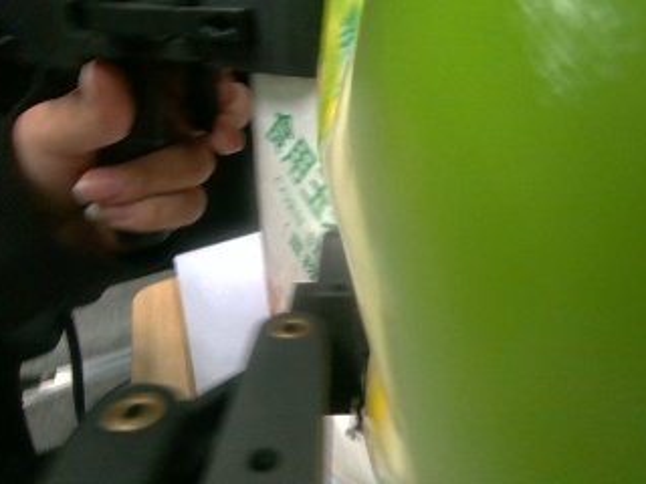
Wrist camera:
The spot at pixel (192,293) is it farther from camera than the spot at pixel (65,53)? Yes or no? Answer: Yes.
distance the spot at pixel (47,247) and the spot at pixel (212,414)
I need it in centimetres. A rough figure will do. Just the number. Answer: 16
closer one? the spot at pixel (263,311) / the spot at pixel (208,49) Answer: spot at pixel (208,49)
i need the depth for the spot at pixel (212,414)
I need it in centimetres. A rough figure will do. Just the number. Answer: 7
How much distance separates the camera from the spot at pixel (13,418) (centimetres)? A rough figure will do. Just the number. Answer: 41
